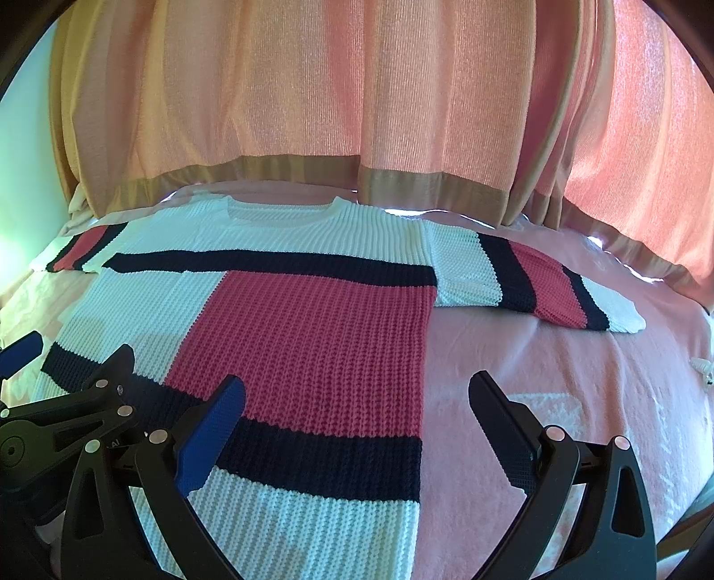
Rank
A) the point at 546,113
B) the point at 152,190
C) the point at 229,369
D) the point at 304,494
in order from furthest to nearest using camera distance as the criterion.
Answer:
1. the point at 152,190
2. the point at 546,113
3. the point at 229,369
4. the point at 304,494

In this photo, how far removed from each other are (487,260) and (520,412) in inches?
11.65

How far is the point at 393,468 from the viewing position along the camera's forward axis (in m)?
0.170

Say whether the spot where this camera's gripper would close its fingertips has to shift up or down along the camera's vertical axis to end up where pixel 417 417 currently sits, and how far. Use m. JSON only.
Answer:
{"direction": "down", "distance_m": 0.061}

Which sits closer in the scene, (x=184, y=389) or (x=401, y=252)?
(x=184, y=389)

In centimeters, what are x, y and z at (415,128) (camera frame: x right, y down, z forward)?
(8.5, -24.4, 35.0)

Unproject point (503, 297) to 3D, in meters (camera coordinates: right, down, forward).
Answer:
(0.169, 0.005, 0.290)

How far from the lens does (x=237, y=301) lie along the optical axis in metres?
0.267

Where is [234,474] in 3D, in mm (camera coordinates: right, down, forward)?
(-90, 133, 155)

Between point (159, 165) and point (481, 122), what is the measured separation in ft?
1.925

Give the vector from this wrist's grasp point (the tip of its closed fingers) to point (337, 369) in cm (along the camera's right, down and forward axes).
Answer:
(-1.8, 2.7, 9.6)

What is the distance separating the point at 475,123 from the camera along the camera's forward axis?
0.335 meters

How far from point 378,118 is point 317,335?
1.019 feet

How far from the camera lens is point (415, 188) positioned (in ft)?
1.385

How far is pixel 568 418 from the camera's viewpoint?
198 millimetres

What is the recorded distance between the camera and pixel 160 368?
0.198 metres

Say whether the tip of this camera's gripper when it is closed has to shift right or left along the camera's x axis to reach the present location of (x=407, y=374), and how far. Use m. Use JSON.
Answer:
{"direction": "right", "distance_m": 0.040}

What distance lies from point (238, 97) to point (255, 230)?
0.814 feet

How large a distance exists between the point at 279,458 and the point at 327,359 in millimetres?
94

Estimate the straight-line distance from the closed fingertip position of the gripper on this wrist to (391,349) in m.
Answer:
0.116

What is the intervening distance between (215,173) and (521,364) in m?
0.585

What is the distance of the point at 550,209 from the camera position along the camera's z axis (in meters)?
0.439

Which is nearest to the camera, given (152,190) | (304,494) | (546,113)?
(304,494)

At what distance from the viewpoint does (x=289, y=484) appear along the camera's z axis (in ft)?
0.513

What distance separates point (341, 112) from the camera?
0.375 m

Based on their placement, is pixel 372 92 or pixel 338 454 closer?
pixel 338 454
